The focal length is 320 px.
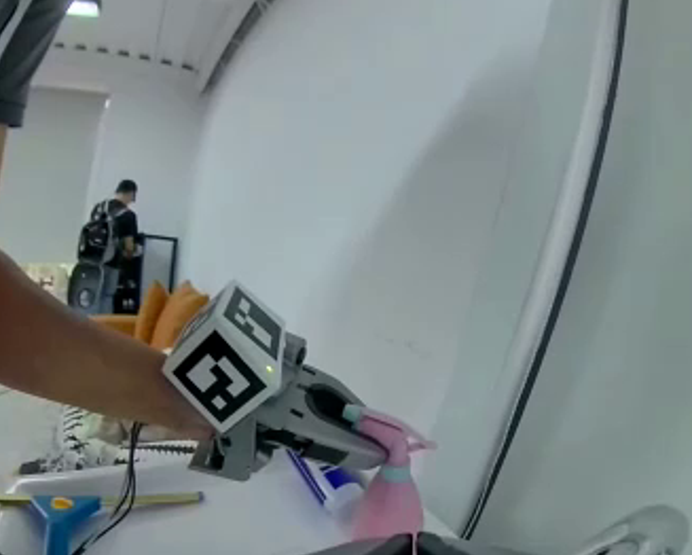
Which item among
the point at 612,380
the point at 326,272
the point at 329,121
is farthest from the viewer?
the point at 329,121

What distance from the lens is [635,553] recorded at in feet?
0.195

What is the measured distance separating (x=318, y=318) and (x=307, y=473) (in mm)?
316

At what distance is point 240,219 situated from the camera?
1.268 meters

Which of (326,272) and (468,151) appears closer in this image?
(468,151)

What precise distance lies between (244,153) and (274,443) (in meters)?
1.379

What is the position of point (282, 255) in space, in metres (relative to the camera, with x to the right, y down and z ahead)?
(-0.162, -0.059, 0.856)

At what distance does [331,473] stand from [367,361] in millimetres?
181

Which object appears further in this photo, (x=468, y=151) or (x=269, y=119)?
(x=269, y=119)

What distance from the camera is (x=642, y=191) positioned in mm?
331

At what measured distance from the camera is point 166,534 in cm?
29.7

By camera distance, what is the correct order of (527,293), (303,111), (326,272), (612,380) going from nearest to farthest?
(612,380) → (527,293) → (326,272) → (303,111)

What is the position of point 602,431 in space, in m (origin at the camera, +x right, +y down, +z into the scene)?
(0.340, 0.188, 0.303)

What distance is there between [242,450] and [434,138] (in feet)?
1.460

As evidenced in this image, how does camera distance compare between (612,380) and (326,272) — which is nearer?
(612,380)

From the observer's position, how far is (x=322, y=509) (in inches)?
14.17

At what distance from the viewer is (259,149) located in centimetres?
121.4

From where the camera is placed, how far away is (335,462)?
24.6cm

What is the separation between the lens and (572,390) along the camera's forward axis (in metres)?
0.354

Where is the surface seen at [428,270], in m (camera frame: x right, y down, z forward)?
(0.105, -0.012, 0.413)

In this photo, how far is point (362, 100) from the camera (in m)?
0.647

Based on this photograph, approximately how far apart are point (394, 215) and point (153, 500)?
0.522 meters

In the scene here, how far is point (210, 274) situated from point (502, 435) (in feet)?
4.975
